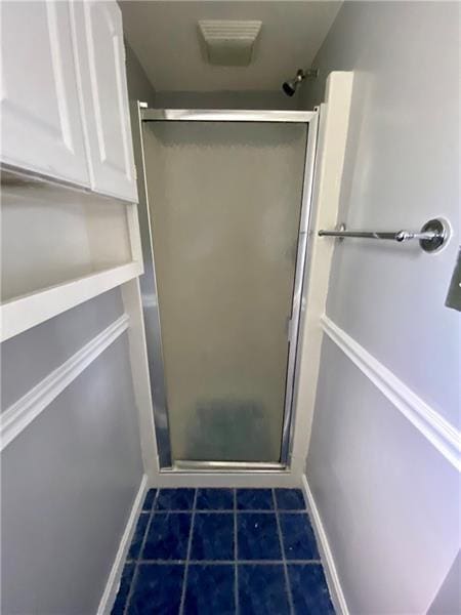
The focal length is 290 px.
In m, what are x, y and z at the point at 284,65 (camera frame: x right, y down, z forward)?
(0.31, -1.37, 1.64)

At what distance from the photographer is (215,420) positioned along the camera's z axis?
1713mm

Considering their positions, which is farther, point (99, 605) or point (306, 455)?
point (306, 455)

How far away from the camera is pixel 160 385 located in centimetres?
156

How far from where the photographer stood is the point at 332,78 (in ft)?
3.60

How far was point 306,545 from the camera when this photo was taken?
1.40 m

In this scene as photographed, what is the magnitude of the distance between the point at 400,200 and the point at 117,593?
181 cm

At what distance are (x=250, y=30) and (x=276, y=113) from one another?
1.52 ft

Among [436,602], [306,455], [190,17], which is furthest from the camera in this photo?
[306,455]

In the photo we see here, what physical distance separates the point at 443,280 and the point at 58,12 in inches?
39.9

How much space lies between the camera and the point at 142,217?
4.35ft

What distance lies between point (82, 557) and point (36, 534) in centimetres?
34

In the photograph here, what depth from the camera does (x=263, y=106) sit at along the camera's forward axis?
2.02 meters

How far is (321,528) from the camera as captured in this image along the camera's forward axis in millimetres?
1378

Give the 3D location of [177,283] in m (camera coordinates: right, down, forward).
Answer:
(-0.27, -0.12, 1.47)

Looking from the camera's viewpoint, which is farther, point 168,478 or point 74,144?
point 168,478

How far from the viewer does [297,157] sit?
51.6 inches

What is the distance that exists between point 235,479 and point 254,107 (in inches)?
96.0

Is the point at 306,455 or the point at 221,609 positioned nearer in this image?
the point at 221,609

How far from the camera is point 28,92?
1.72 ft

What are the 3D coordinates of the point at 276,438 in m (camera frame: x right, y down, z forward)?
(0.27, 0.78, 1.72)

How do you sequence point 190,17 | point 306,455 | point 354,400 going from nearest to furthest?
point 354,400 < point 190,17 < point 306,455

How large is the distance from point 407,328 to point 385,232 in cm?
27
